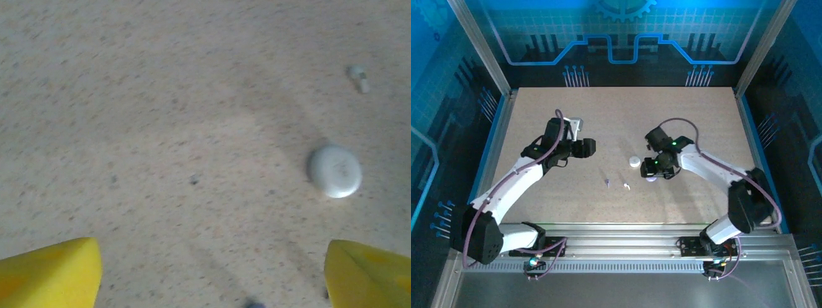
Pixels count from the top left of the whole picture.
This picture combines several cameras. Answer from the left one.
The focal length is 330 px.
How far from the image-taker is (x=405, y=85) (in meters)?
0.38

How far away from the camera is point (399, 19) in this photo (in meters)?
0.40

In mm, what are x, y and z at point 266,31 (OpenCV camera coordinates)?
(65, -130, 336)

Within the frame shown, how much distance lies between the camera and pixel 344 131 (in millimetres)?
334

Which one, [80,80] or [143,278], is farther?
[80,80]

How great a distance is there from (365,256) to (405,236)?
0.979ft

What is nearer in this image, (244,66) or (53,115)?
(53,115)

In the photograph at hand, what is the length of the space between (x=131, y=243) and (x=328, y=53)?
28.1 centimetres

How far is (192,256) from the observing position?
0.853 ft

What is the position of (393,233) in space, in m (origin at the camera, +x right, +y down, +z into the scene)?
(0.185, 0.079, 0.320)

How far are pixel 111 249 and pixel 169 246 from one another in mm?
44

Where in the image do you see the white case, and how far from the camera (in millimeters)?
[333,171], 293 millimeters

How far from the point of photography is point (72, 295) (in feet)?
0.26

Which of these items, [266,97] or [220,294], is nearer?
[220,294]

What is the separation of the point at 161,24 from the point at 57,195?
17.7 cm

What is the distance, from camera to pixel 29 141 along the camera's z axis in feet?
0.80

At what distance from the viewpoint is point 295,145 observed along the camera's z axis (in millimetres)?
312

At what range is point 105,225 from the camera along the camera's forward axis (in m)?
0.25
